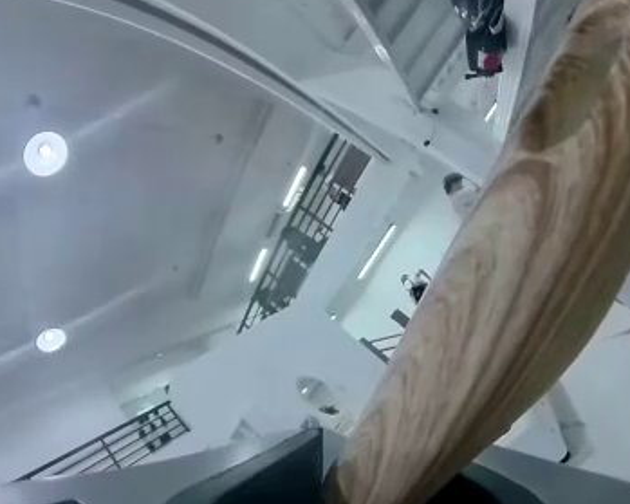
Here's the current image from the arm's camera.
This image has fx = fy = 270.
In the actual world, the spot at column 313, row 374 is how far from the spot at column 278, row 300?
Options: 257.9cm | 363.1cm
257.9cm
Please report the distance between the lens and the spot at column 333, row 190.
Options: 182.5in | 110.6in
182.5in
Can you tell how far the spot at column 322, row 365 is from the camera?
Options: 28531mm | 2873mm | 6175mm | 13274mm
2873mm
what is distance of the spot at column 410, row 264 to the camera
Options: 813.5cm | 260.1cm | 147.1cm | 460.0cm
460.0cm
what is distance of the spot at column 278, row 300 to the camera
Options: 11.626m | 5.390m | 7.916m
5.390m
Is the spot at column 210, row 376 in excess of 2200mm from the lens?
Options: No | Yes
Yes
